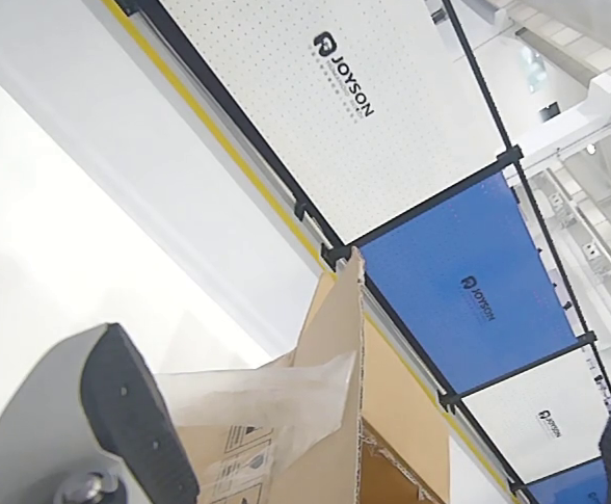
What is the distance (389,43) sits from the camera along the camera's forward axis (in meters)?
2.326

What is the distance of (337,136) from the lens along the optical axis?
8.443 ft

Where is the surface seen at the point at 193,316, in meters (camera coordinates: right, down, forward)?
(-0.133, 0.078, 0.615)

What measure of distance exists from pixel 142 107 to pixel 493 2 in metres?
6.842

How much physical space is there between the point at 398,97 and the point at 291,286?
1020 millimetres

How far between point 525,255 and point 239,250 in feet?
5.404

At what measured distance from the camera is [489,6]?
7.309m

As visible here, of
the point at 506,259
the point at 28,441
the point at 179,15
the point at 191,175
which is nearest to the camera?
the point at 28,441

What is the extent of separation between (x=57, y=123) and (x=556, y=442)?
379.1cm

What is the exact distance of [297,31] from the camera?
2.361m

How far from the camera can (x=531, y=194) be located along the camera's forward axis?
8.476 feet

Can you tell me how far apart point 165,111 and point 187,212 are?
0.499 meters

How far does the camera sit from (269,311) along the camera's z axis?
2085 millimetres

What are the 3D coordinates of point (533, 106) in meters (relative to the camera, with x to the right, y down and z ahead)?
(3.158, -2.037, 6.893)

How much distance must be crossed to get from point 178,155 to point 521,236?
1.812 metres

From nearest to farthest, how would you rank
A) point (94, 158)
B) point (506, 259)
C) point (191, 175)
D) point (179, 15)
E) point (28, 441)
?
1. point (28, 441)
2. point (94, 158)
3. point (191, 175)
4. point (179, 15)
5. point (506, 259)

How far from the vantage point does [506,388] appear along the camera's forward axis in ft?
10.874

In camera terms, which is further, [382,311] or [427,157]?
[382,311]

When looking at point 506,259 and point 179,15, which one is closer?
point 179,15

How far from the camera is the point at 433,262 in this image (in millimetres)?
2857

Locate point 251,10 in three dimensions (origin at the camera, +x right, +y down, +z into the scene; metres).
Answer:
(-0.219, -1.019, 2.345)

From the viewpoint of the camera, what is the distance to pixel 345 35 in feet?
7.668

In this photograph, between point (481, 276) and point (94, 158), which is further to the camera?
point (481, 276)
